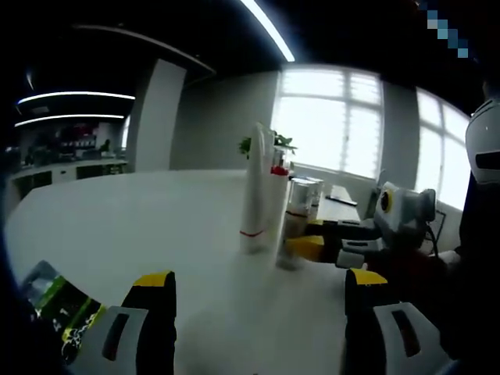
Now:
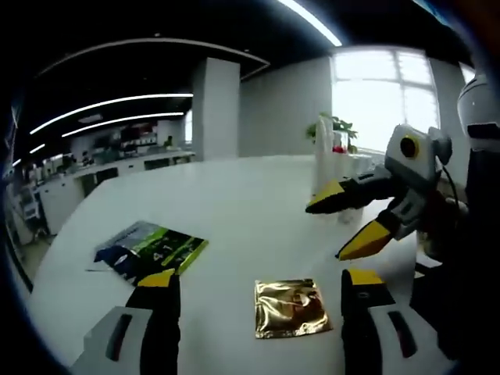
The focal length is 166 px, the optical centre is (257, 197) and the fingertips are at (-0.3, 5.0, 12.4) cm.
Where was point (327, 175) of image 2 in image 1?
[263, 198]
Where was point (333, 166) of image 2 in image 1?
[271, 189]
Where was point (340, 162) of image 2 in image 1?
[279, 185]
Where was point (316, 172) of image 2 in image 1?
[249, 193]
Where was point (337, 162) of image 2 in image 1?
[275, 184]
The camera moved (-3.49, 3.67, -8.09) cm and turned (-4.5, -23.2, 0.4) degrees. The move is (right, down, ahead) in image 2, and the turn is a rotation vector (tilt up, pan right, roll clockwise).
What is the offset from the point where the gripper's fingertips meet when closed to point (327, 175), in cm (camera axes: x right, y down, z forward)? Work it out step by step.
Match in image 1: (263, 198)
Lens distortion: small
Corrected for the turn = (263, 198) rotated by (4.5, 23.2, -0.4) degrees = (335, 184)
Shift in y = 184 - 175 = 9 px, too small to triangulate
Depth by eye ≈ 29.0 cm
Right of the camera ≈ 13.1 cm
Down from the camera ≈ -4.1 cm
From the fingertips = (right, down, depth) - fingertips = (13.1, -4.1, 29.0) - (-0.3, 5.0, 12.4) = (13.4, -9.1, 16.6) cm
Is that point where the fingertips would close? no
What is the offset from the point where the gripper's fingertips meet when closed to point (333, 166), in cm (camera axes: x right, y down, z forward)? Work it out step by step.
Match in image 1: (271, 189)
Lens distortion: too large to triangulate
Depth by eye ≈ 29.9 cm
Right of the camera ≈ 15.0 cm
Down from the camera ≈ -6.0 cm
From the fingertips = (right, down, depth) - fingertips = (15.0, -6.0, 29.9) - (-0.3, 5.0, 12.4) = (15.3, -11.0, 17.5) cm
Is that point where the fingertips would close? no
